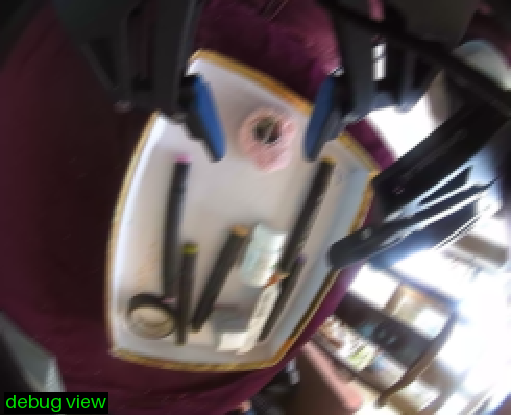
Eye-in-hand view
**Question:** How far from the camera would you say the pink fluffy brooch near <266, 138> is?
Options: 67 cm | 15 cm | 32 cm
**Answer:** 15 cm

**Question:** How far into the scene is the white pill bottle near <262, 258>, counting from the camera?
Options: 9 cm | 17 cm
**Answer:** 17 cm

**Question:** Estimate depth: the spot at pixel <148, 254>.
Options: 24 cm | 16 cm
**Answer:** 16 cm

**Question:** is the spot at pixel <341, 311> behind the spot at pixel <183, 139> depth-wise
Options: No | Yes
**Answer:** Yes

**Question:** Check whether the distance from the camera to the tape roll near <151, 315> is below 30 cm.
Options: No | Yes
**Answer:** Yes

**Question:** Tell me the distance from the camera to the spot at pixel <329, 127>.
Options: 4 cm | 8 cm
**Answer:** 8 cm

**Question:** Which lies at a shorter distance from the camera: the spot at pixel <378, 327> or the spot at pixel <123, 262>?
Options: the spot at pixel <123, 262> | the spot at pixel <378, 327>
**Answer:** the spot at pixel <123, 262>

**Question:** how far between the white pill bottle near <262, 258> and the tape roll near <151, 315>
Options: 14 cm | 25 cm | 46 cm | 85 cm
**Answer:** 14 cm

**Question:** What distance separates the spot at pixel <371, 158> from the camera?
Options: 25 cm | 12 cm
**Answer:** 25 cm

